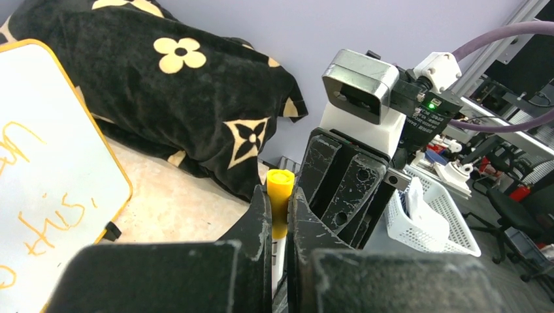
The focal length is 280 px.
From the tips of the fingers, how far forward along the approach axis is the whiteboard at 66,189? Answer in inches.
=> 5.2 inches
From the wrist camera view, is the whiteboard on the gripper's left side? Write 1 for yes and 0 for no.
=> 1
What distance is the yellow-capped marker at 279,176 from the camera at? Answer in inches.
=> 5.0 inches
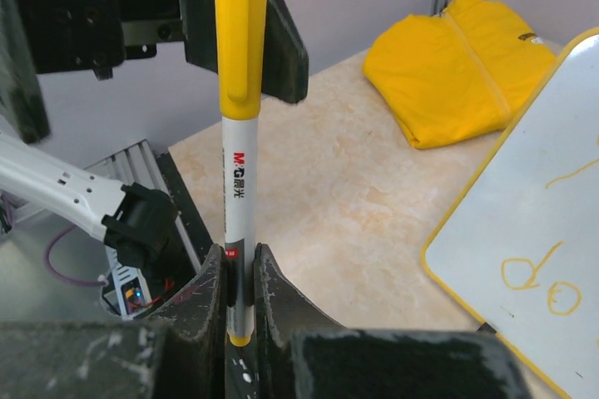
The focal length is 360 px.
From the tips of the fingers, how far forward along the approach axis is the whiteboard at 515,253? Answer in inches.
=> 4.1 inches
From the wrist camera view, is the whiteboard at 515,253 on the gripper's left side? Write 1 for yes and 0 for no.
=> 0
What distance is the marker at 240,114 from the camera at? Answer in inches.
=> 3.7 inches
